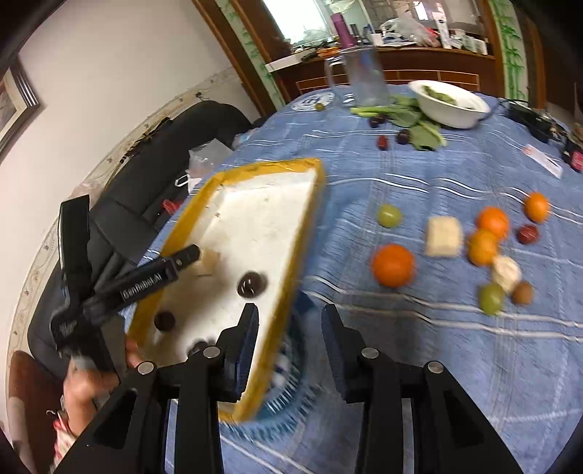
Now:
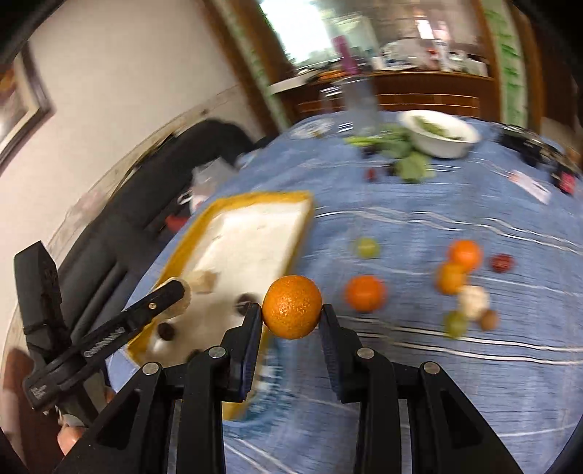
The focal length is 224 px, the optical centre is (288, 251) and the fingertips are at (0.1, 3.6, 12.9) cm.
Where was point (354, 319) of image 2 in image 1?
[380, 296]
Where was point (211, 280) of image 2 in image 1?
[213, 261]
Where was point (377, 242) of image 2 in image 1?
[398, 210]
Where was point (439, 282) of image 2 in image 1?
[468, 252]
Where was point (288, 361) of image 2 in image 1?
[308, 350]
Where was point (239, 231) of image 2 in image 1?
[242, 206]
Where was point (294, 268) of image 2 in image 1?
[308, 240]
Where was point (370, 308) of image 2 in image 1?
[399, 282]
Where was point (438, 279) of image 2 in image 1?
[468, 250]
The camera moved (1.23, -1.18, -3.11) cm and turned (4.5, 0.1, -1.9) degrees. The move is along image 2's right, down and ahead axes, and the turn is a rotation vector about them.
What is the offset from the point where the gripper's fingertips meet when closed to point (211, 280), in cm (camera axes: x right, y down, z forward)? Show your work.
Same point in image 1: (213, 261)
Lens distortion: small
Corrected for the turn = (213, 261) rotated by (-4.5, -0.1, 1.9) degrees = (212, 276)
Disparity in y = 276 - 280 = -4 px, too small to triangulate
Depth by eye ≈ 30.1 cm
Right of the camera ≈ -10.7 cm
Down from the camera ≈ 4.1 cm
Offset = (right, down, depth) - fingertips = (-10.7, 4.1, 30.1) - (0.1, 3.6, 12.9) = (-10.8, 0.5, 17.2) cm
If I closed now, would that point be between the fingertips? no
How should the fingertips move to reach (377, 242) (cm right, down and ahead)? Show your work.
Same point in image 1: (398, 210)
Lens distortion: too large to triangulate
Depth by eye ≈ 25.0 cm
Right of the camera ≈ 10.6 cm
Down from the camera ≈ -1.1 cm
Offset = (right, down, depth) - fingertips = (10.6, -1.1, 25.0) - (0.1, 3.6, 12.9) = (10.5, -4.7, 12.1) cm
If I closed now, would that point be between the fingertips? no
